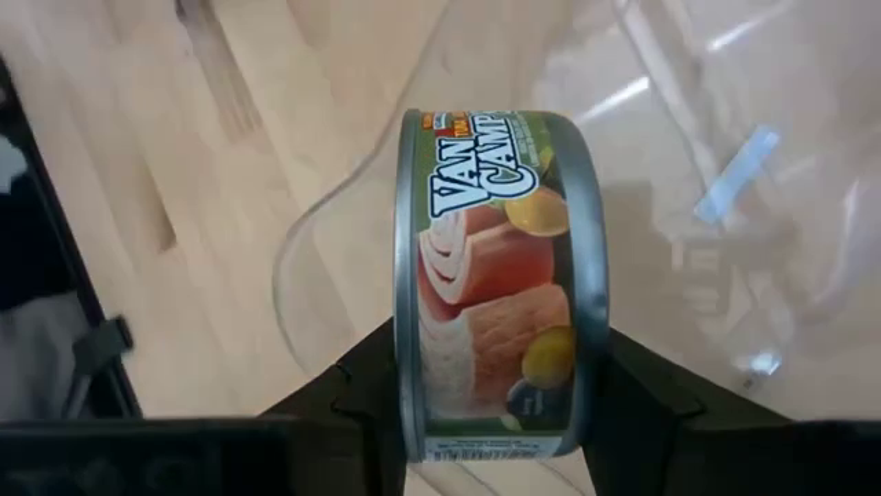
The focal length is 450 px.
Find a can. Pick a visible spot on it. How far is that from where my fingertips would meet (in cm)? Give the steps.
Where the fingertips would meet: pixel (487, 325), depth ~ 10.9 cm
Can: pixel (500, 233), depth ~ 8.4 cm
Forward = object depth - fingertip depth = 8.4 - 10.9 = -2.5 cm
Right of the fingertips ~ 0.0 cm
Down from the fingertips ~ -2.2 cm
Total distance = sqrt(forward**2 + right**2 + down**2) = sqrt((-2.5)**2 + 0.0**2 + (-2.2)**2) = 3.3 cm
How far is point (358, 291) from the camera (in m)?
0.248
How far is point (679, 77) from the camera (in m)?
0.179
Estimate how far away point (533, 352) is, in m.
0.084
